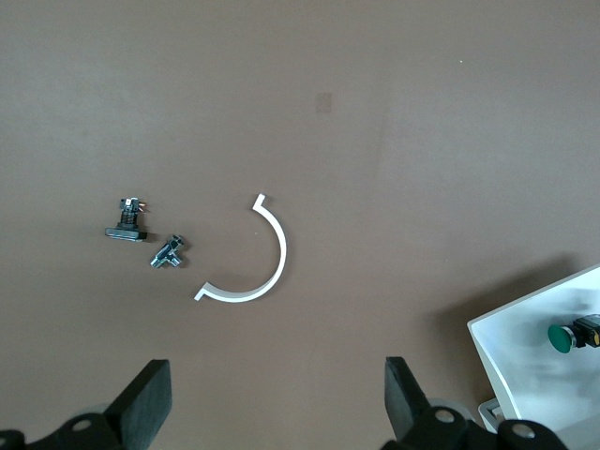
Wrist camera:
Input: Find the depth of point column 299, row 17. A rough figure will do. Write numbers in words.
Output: fifty-three centimetres
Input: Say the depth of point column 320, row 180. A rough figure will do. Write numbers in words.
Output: fifty-seven centimetres
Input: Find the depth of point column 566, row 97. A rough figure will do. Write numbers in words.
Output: fifty-five centimetres
